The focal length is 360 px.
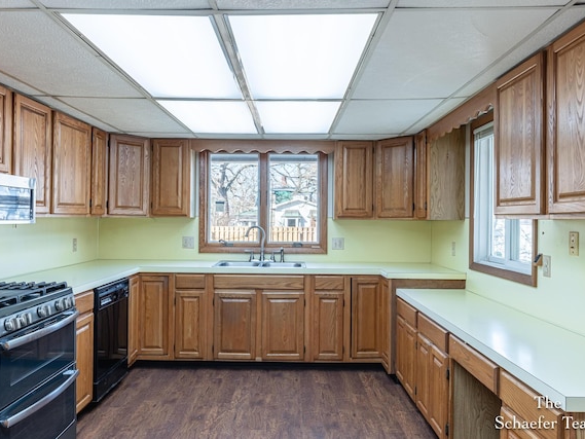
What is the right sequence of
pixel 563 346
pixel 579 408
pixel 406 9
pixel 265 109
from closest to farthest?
1. pixel 579 408
2. pixel 406 9
3. pixel 563 346
4. pixel 265 109

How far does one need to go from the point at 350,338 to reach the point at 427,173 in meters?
1.60

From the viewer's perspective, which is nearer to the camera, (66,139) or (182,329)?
(66,139)

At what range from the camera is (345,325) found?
330cm

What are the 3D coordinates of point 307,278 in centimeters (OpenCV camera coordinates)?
(14, 53, 329)

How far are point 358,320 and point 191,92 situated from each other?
2338 mm

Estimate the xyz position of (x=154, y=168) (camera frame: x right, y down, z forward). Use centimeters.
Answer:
(-134, -50, 351)

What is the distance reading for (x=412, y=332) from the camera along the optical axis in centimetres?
262

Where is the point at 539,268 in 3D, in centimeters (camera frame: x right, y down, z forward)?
(137, 27, 207)

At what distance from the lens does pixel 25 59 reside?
5.76ft

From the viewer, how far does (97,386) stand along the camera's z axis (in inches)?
101

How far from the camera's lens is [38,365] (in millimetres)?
1867

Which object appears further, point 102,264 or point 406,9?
point 102,264

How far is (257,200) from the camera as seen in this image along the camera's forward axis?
12.6 ft

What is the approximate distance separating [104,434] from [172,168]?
7.33 feet

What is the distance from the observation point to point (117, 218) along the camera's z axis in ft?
12.4

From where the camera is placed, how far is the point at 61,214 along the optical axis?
266 centimetres

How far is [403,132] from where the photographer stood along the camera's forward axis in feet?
10.4

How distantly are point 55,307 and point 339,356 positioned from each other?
2.30 metres

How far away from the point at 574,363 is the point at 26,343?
2.40 m

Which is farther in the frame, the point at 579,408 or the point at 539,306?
the point at 539,306

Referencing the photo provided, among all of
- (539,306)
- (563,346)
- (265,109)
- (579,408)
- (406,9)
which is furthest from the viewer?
(265,109)

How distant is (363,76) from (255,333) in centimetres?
234
